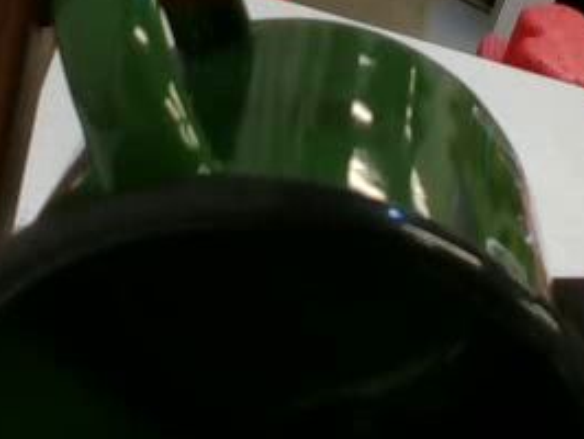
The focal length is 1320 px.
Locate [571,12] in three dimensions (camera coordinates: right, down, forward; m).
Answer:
(0.211, -0.157, 0.994)

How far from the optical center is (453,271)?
131 millimetres

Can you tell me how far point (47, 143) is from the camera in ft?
2.036

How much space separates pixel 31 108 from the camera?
0.179 meters

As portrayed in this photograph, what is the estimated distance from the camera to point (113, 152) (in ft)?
0.430

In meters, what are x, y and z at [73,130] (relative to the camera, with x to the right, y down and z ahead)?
(-0.104, -0.043, 0.634)

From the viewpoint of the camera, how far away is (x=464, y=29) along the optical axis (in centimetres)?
213.6

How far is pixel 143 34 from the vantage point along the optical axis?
0.135 meters

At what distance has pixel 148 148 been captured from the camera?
0.428 feet

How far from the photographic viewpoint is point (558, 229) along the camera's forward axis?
66.8cm

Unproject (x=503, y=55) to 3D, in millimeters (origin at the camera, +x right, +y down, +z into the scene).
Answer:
(159, -123, 990)

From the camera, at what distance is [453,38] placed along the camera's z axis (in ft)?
6.877
